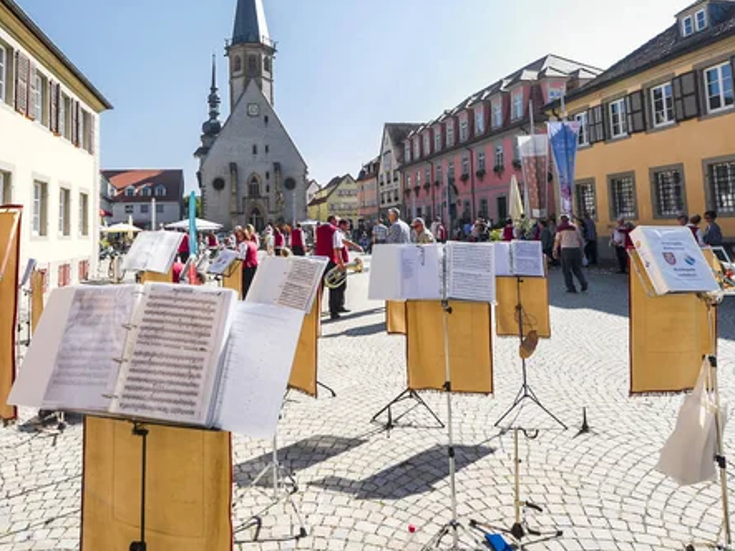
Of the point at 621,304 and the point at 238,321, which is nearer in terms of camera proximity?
the point at 238,321

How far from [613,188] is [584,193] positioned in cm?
212

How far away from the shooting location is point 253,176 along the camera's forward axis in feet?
167

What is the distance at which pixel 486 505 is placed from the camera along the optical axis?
3638 millimetres

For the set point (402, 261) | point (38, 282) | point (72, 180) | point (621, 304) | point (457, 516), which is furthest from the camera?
point (72, 180)

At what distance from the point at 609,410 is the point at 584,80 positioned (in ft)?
101

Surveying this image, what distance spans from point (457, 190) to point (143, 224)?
45.1 meters

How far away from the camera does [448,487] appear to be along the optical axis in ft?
12.9

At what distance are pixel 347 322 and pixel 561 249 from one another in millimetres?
6362

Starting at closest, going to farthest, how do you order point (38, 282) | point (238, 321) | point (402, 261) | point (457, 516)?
point (238, 321)
point (457, 516)
point (402, 261)
point (38, 282)

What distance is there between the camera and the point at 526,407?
18.2 ft

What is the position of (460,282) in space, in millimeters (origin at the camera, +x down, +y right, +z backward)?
(58, 822, -4542)

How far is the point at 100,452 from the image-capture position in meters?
2.58

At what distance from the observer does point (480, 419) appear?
17.4 feet

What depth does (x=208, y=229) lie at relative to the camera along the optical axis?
3316 centimetres

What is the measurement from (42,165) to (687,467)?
628 inches

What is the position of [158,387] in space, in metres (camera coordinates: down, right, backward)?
(0.44, -0.84, -2.11)

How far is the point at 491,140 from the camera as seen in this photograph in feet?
119

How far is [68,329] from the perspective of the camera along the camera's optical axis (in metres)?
2.31

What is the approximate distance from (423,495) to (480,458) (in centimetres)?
80

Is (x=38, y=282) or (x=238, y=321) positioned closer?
(x=238, y=321)

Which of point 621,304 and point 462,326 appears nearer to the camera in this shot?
point 462,326

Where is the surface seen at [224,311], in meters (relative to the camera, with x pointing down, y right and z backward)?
(0.14, -0.59, -2.14)
